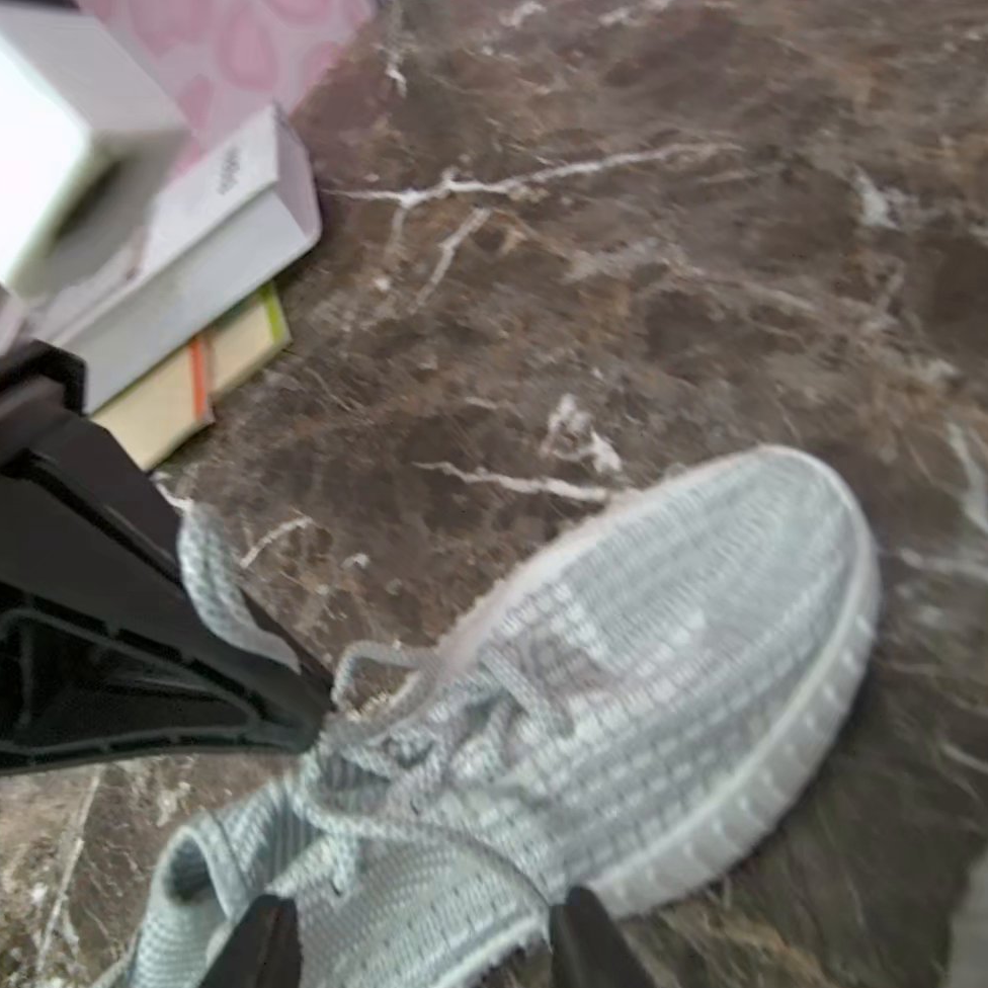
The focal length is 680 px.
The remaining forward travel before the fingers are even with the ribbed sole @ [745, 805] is 5.5 cm.
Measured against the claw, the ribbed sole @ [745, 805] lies right.
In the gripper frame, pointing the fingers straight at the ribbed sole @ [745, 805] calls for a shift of 7.7 cm right and 3.5 cm down.
